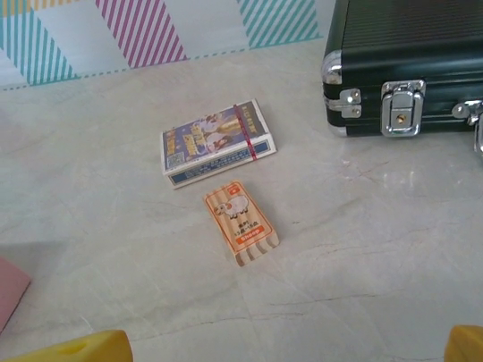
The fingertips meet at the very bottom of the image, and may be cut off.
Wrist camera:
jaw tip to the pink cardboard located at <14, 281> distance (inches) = 9.5
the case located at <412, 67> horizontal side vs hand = right
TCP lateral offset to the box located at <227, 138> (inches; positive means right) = -1.8
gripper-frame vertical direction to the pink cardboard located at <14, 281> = down
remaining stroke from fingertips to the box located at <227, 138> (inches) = 8.1
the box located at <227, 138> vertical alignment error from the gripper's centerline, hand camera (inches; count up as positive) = +0.2
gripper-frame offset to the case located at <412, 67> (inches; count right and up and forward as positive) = +3.0, +2.4, +6.4
